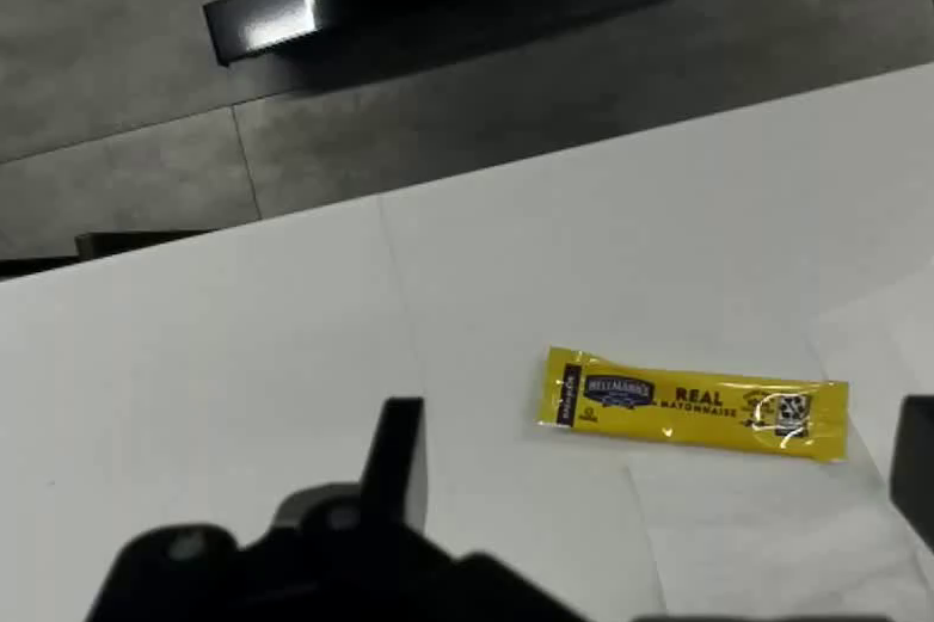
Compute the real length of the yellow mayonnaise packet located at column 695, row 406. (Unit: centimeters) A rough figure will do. ~11 centimeters
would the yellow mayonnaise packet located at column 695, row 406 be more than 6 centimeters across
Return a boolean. False
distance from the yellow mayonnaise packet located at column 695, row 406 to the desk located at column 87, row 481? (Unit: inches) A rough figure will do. ~9 inches
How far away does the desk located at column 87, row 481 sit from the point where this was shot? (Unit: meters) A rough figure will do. ~0.35 meters
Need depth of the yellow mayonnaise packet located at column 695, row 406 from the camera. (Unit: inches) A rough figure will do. ~12 inches
